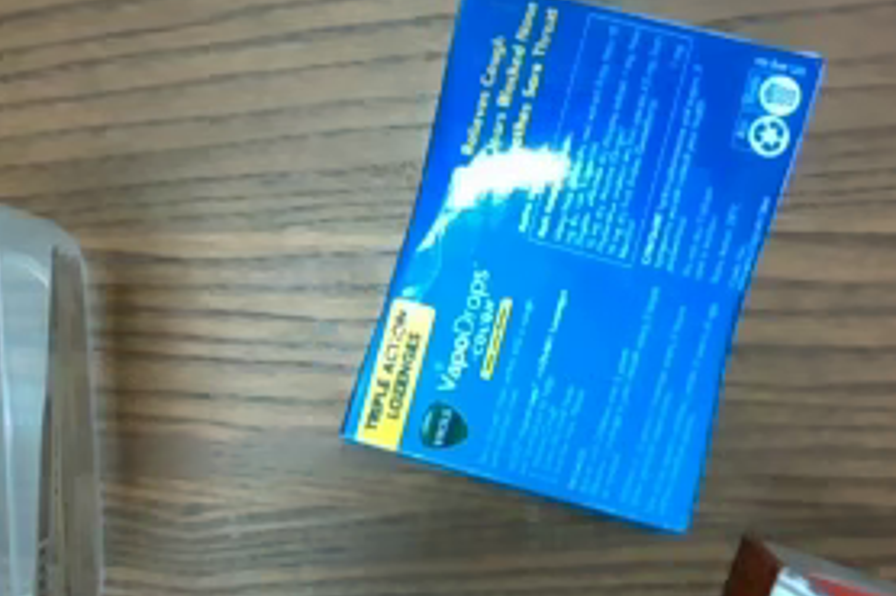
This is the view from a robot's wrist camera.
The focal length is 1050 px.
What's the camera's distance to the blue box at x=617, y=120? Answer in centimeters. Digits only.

23.5

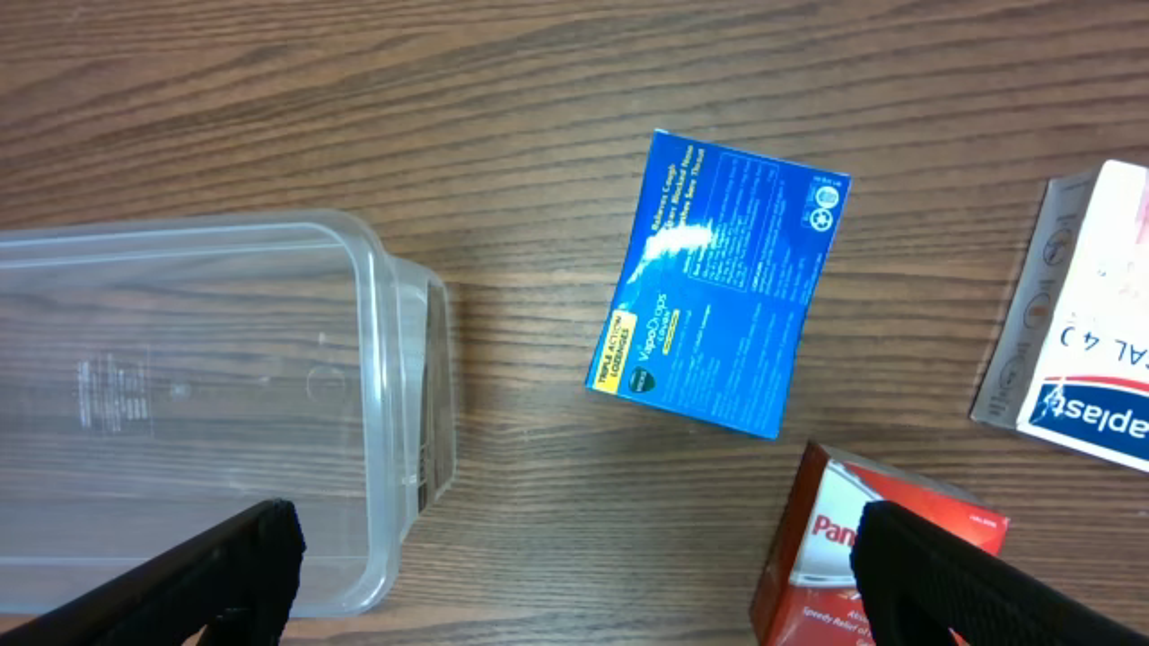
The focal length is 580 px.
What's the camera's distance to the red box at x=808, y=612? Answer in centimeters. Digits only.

23.2

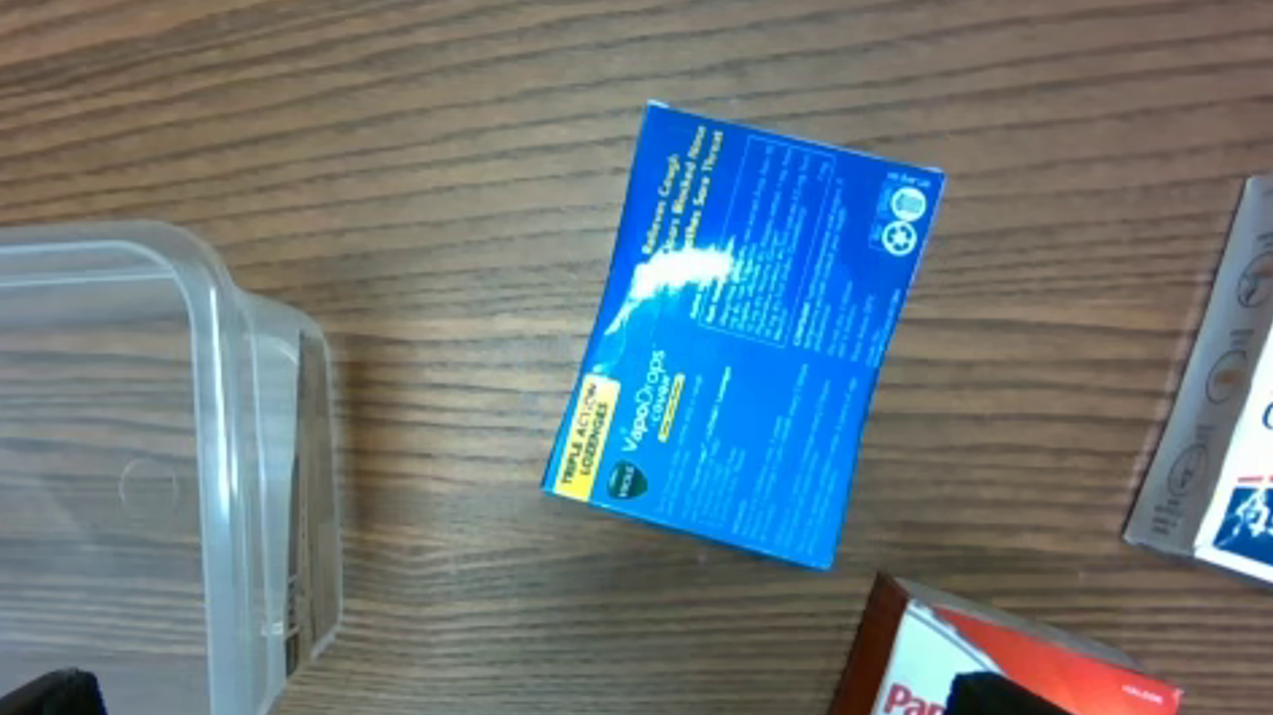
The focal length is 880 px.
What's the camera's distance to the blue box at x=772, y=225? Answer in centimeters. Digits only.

23.5

